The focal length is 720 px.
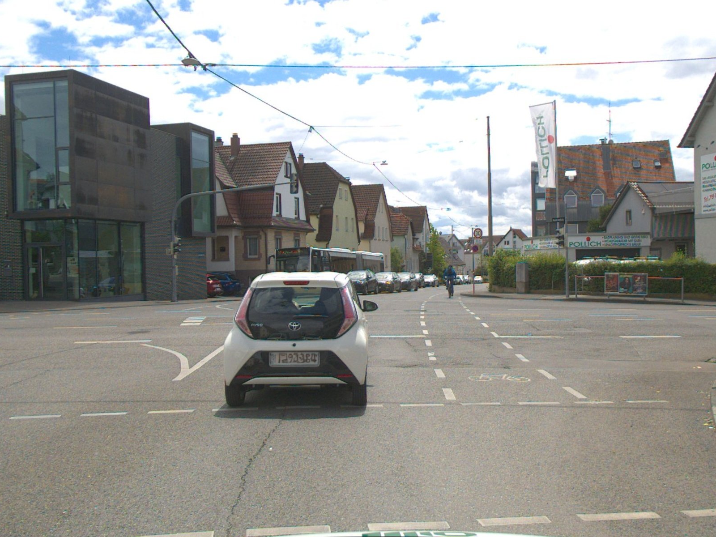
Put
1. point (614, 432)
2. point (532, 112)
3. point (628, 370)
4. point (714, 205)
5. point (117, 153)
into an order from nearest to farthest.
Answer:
point (614, 432) < point (628, 370) < point (117, 153) < point (714, 205) < point (532, 112)

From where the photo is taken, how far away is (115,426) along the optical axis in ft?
24.2

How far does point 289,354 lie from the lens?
757 centimetres

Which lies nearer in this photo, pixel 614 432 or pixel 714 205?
pixel 614 432

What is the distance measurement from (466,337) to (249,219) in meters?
38.0

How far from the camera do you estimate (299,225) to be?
56.8 m

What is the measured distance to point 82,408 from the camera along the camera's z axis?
8.35m

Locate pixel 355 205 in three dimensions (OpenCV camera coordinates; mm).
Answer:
(-291, -6064, 72534)

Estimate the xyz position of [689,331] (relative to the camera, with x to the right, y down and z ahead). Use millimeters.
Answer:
(8429, 1519, 18088)

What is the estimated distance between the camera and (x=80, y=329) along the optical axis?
1805 centimetres

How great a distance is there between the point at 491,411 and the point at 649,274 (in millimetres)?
27636

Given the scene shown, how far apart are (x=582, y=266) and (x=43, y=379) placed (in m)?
29.6

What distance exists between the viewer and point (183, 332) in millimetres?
17236

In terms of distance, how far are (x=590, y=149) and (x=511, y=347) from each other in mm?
64317

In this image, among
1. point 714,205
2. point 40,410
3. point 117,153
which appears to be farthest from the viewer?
point 714,205

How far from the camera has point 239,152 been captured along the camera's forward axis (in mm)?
56125

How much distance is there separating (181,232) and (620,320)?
27.9 m

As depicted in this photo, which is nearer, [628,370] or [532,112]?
[628,370]

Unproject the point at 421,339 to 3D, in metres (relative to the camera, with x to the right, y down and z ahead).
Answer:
(1.38, 1.47, 15.62)

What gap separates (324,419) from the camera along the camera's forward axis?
7.53m

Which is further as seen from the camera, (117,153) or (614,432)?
(117,153)

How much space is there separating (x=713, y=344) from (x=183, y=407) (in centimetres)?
1219

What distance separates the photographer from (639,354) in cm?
1371
